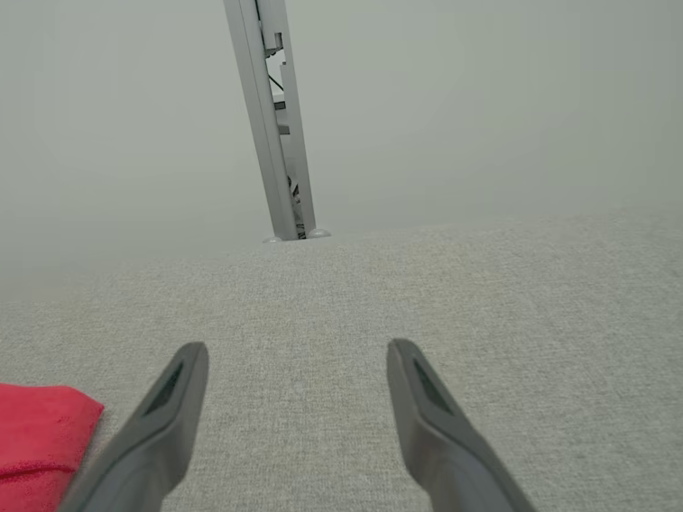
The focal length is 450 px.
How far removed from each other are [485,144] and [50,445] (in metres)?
0.61

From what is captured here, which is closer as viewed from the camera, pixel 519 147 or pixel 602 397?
pixel 602 397

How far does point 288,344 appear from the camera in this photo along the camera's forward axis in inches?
9.75

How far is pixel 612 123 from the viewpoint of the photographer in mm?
632

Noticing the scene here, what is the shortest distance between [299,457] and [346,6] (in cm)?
53.9

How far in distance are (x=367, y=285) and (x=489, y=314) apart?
0.259 feet

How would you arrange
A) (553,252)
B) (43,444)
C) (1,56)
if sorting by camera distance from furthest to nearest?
1. (1,56)
2. (553,252)
3. (43,444)

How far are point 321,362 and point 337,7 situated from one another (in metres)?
0.48

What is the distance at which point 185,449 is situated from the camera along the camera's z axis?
84mm

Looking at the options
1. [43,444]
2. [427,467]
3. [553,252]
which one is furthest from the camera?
[553,252]

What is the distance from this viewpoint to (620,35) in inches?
23.06

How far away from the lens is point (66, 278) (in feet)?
1.20

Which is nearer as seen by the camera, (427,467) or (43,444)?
(427,467)

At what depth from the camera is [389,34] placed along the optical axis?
0.58m

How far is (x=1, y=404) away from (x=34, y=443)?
32 mm

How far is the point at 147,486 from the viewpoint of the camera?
0.07m

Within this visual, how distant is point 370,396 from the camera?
20.8 cm

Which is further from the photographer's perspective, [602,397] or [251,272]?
[251,272]

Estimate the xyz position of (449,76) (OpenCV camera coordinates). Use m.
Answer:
(0.132, -0.221, 0.603)

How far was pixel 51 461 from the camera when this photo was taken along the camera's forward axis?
157mm

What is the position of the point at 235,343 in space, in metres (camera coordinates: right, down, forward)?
(-0.062, 0.051, 0.251)

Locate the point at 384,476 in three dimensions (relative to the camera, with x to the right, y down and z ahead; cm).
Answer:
(1.7, 8.8, 17.0)

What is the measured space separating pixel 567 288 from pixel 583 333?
0.147 feet
